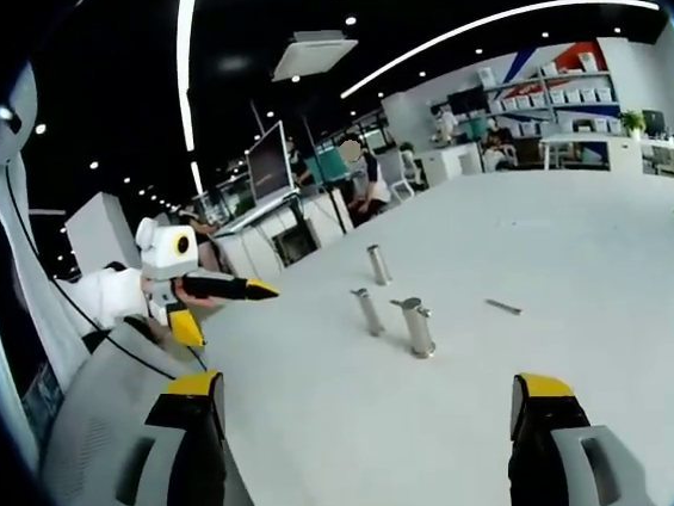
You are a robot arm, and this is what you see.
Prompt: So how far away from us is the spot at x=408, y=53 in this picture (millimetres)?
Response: 3472 mm.

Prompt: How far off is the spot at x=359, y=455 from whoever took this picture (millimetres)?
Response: 157 mm.

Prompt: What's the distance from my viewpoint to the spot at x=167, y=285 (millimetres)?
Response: 255 mm.

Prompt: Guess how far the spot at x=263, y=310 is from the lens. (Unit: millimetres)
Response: 494 mm.

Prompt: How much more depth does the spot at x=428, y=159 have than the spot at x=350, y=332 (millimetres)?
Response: 2965 mm.

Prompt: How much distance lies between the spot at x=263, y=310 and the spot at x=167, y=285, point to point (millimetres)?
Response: 258 mm.

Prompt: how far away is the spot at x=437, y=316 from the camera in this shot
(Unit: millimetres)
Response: 283 mm.

